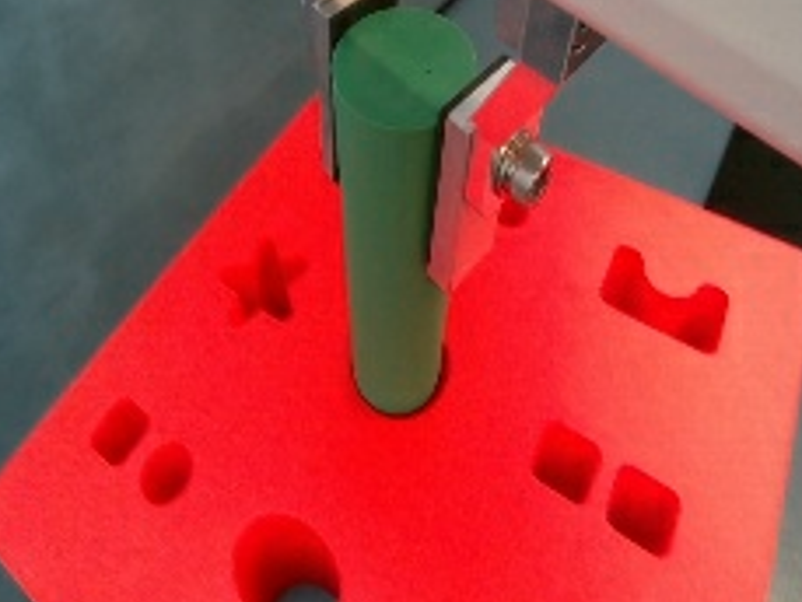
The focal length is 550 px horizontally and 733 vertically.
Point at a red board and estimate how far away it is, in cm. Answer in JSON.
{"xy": [569, 547], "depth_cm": 16.5}
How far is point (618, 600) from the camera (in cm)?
15.6
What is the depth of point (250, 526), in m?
0.179
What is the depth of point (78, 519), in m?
0.185
